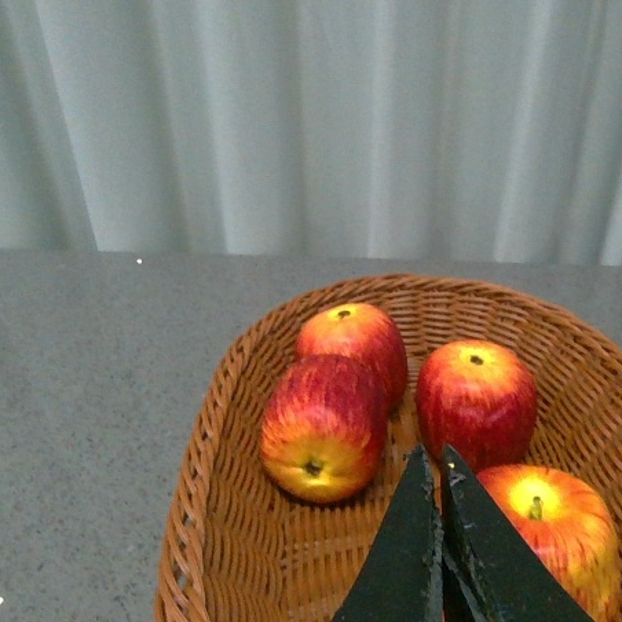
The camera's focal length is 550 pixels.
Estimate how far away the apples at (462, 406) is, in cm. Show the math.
Actual span ≈ 6.5 cm
Edges: (417, 406), (537, 406)
Span in the image = 537 - 417 = 120 px
Depth = focal length · actual span / span in the image = 550 · 6.5 / 120 = 29.8 cm
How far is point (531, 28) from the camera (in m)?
0.512
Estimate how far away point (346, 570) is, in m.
0.261
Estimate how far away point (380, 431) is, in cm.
28.0
